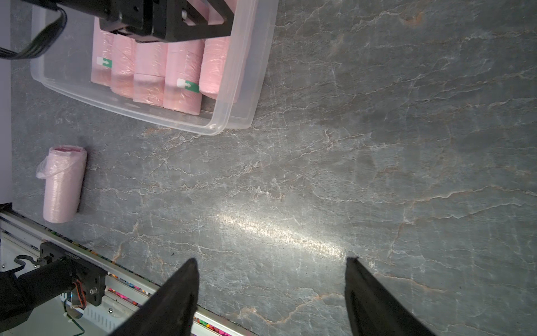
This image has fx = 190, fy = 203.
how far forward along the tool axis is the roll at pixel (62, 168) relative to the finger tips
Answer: 8.8 in forward.
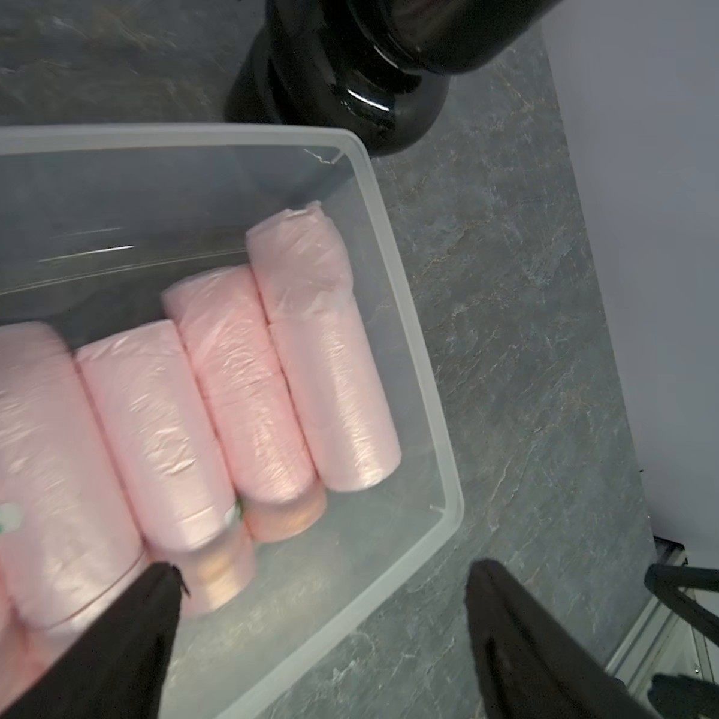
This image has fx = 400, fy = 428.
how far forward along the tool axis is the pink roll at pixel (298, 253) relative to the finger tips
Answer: 4.9 in forward.
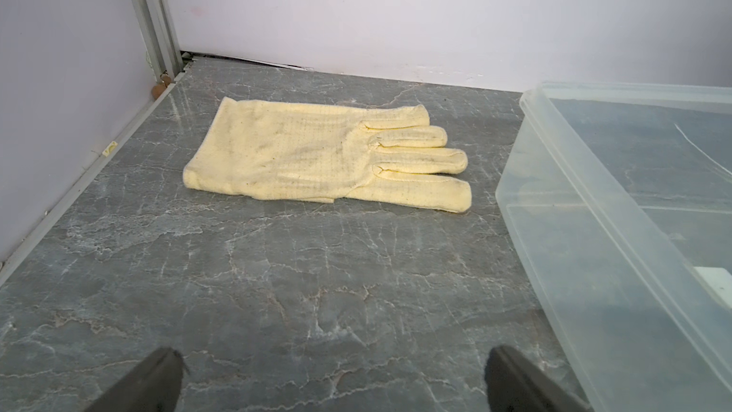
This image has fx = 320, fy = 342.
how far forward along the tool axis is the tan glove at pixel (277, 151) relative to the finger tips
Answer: 8.7 in forward.
